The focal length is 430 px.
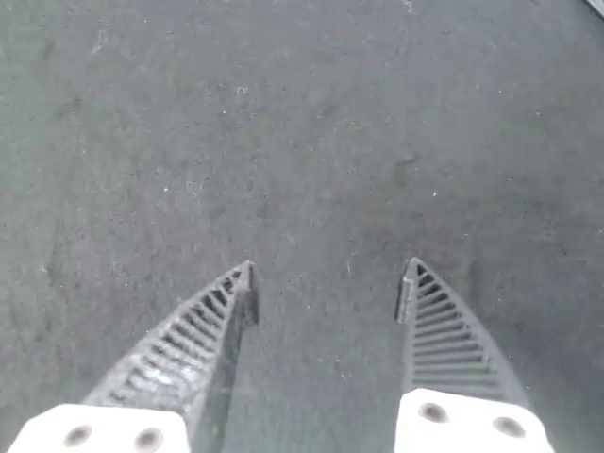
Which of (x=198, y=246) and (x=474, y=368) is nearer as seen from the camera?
(x=474, y=368)

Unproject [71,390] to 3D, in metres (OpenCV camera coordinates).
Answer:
(-0.100, 0.075, 0.190)

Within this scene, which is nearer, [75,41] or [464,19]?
[464,19]

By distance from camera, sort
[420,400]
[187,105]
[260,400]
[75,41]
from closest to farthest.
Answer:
[420,400]
[260,400]
[187,105]
[75,41]

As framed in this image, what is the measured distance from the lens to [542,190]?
170 millimetres

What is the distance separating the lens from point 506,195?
17.2 cm

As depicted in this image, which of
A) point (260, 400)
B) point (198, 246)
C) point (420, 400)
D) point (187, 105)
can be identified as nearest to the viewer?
point (420, 400)

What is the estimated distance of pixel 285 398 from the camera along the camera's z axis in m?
0.17

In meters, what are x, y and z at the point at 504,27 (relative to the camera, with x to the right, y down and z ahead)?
(0.092, -0.085, 0.190)

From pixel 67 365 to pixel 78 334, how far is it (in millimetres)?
14

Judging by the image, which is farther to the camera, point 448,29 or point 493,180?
point 448,29

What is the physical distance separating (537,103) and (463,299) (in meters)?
0.09

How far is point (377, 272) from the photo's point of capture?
0.17m

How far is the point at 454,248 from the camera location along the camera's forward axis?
0.17 meters

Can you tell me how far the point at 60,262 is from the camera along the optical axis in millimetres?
208

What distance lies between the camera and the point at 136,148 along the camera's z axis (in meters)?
0.22

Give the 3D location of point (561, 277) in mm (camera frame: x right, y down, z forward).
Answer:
(98, 21, 160)

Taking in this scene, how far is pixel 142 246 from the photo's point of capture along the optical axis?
0.658 ft

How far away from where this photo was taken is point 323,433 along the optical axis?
164 mm

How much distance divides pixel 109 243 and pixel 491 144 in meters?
0.18

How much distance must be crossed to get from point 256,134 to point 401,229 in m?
0.08

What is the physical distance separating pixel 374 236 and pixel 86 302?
13.5 centimetres

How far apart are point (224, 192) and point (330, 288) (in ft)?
0.22
